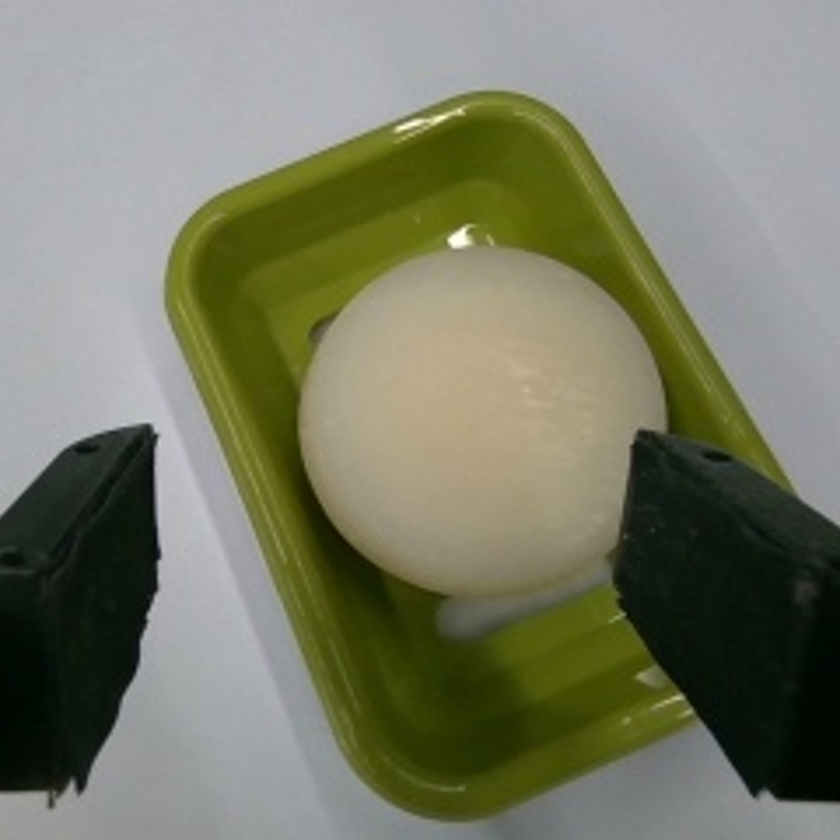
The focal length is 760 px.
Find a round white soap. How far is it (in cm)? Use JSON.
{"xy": [481, 393], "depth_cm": 13.5}
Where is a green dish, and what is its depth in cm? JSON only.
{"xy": [470, 722], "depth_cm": 14.9}
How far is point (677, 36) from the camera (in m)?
0.203
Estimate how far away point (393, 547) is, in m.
0.137
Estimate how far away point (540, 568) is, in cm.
13.2
